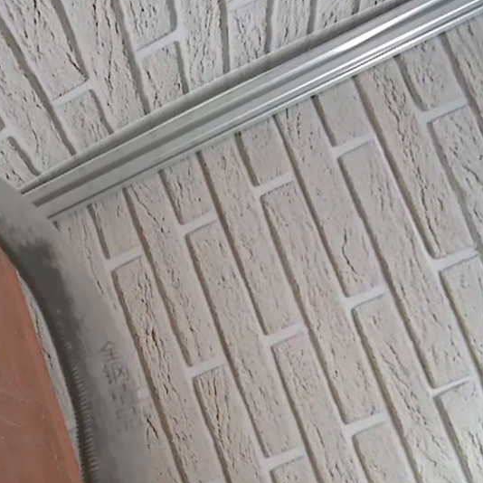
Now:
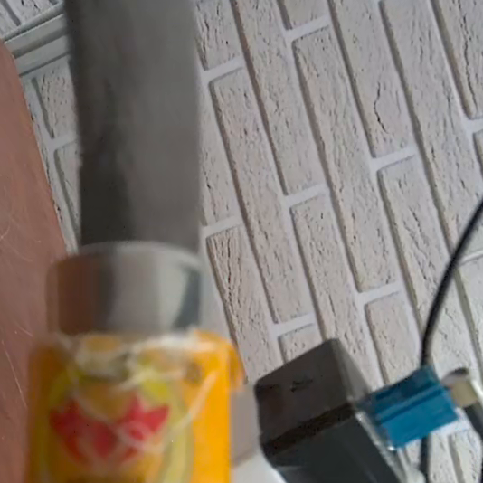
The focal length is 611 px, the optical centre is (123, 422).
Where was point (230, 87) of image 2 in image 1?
[205, 238]
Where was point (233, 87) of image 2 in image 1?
[208, 238]
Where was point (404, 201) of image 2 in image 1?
[380, 336]
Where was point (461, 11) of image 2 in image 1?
[415, 162]
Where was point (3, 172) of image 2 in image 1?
out of view
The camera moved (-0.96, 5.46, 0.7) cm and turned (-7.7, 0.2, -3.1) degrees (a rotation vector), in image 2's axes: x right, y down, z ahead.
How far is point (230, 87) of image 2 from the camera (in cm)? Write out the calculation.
In image 1: (205, 238)
Lens distortion: small, but non-square pixels can throw off triangulation
Estimated depth ≈ 64.4 cm
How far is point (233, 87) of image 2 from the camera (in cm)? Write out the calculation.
In image 1: (208, 238)
Lens distortion: small, but non-square pixels can throw off triangulation
Estimated depth ≈ 64.3 cm
